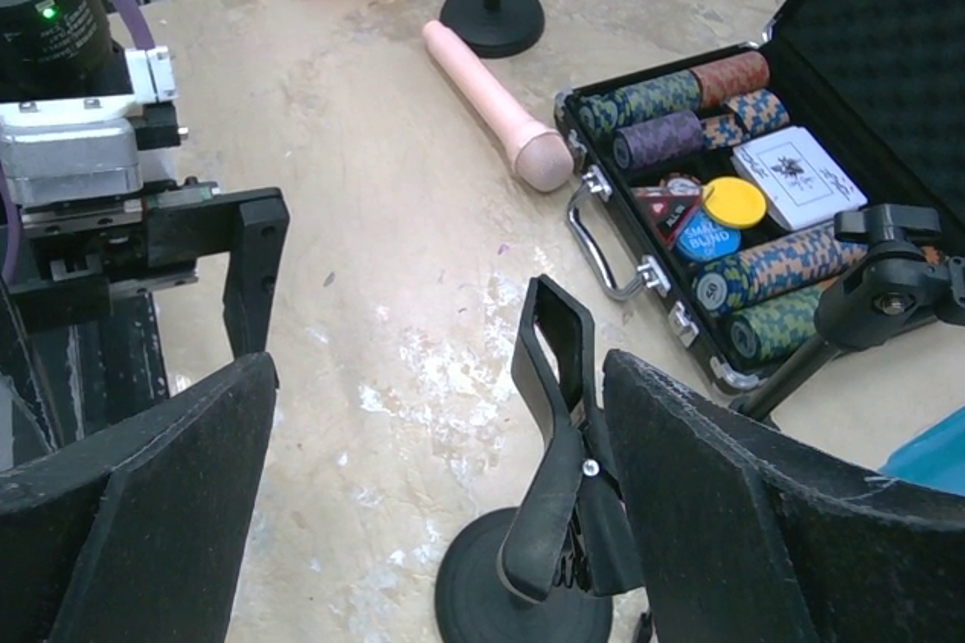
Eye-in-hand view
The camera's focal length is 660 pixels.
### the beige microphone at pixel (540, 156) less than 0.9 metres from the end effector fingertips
yes

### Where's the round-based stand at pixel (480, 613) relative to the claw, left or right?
right

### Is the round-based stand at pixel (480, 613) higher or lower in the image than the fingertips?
lower

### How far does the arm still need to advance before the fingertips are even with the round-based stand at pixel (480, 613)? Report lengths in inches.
1.9 inches

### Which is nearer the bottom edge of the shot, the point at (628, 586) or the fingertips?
the point at (628, 586)

